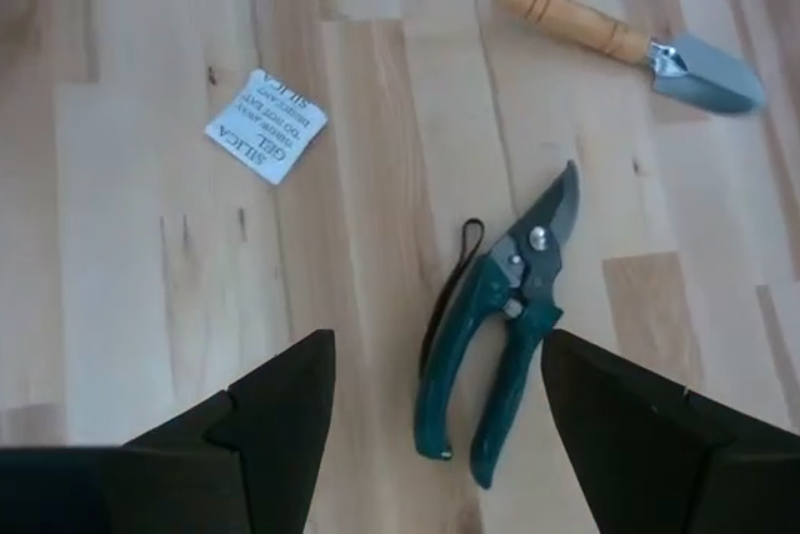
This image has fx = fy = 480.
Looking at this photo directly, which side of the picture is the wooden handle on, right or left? right
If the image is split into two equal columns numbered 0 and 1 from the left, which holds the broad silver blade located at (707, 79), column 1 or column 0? column 1
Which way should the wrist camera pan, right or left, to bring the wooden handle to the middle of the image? right
